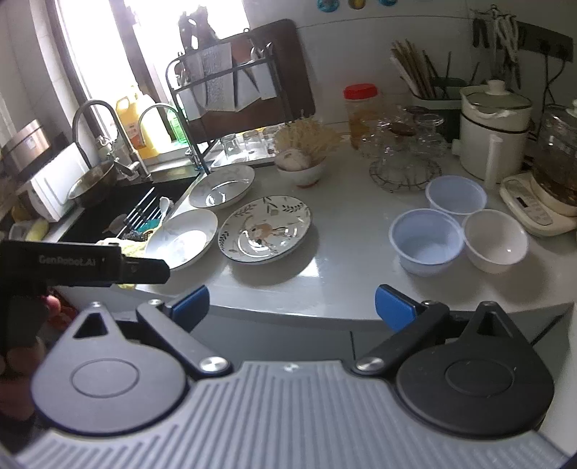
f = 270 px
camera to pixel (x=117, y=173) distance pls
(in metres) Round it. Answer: 1.00 metres
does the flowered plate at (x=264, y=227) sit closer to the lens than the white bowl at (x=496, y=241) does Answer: no
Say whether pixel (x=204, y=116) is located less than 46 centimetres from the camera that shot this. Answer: no
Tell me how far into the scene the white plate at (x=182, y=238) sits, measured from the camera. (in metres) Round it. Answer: 0.57 metres
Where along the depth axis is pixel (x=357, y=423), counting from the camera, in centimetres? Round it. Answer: 4 centimetres
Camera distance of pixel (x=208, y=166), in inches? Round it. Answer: 33 inches
